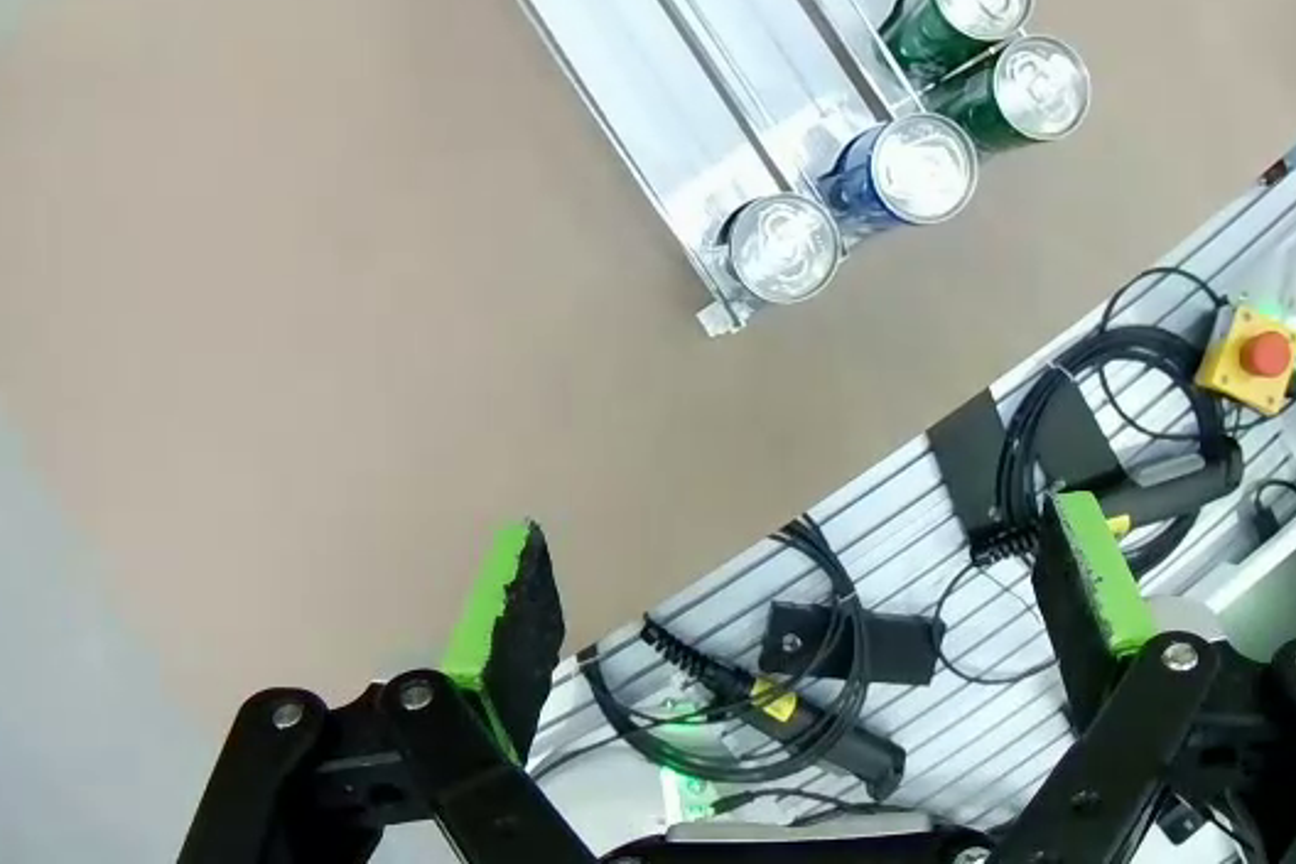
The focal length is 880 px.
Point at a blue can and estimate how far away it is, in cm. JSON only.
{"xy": [911, 170], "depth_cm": 40.1}
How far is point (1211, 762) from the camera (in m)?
0.10
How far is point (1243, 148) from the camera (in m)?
0.57
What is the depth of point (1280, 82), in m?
0.57
